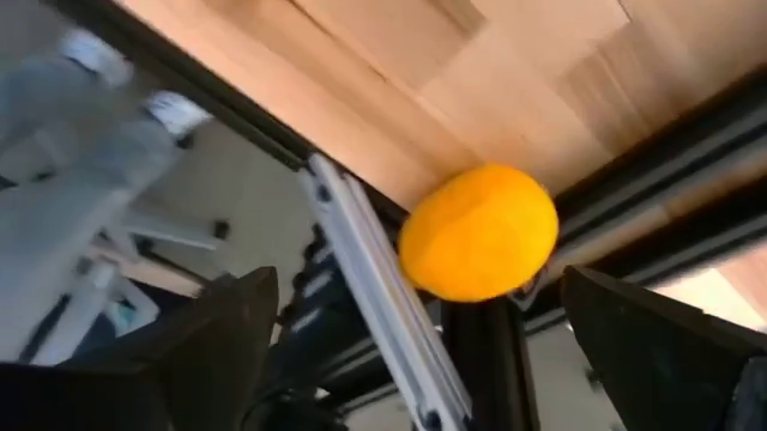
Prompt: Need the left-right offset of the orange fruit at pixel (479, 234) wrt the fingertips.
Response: 2.9 cm right

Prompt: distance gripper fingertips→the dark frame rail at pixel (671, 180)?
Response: 13.6 cm

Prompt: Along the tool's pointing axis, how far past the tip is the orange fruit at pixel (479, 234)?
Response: 6.6 cm

